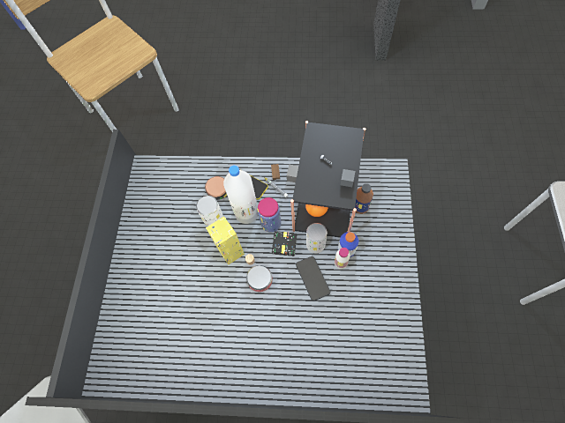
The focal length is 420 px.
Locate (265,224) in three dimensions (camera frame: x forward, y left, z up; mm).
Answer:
(1417, 58, -43)

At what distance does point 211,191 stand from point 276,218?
287mm

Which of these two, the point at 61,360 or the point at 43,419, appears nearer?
the point at 61,360

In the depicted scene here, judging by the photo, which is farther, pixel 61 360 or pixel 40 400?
pixel 61 360

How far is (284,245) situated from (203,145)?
1232 millimetres

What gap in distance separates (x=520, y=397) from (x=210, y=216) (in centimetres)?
157.2

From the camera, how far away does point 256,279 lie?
4.527ft

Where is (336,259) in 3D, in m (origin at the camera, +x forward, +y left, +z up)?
(1.359, -0.176, -0.156)

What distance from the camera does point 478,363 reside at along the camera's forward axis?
1903mm

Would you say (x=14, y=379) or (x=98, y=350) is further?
(x=14, y=379)

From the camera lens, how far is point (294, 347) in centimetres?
132.0

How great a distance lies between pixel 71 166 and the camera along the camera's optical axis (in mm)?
2436

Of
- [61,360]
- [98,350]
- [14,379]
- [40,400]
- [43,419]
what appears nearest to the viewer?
[40,400]

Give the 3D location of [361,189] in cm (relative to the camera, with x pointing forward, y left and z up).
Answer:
(138.4, -26.1, 7.4)

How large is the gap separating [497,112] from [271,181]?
1.65m

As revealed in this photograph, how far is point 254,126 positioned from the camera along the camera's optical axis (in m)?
2.49

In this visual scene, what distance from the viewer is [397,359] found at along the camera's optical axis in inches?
50.89

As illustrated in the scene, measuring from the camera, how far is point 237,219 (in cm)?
149.9

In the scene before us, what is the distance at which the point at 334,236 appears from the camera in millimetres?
1465

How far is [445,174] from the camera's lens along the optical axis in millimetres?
2304

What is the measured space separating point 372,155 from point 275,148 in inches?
21.65

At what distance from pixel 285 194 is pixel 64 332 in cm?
82.5

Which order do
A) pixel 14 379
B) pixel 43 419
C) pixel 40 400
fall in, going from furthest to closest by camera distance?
pixel 14 379, pixel 43 419, pixel 40 400
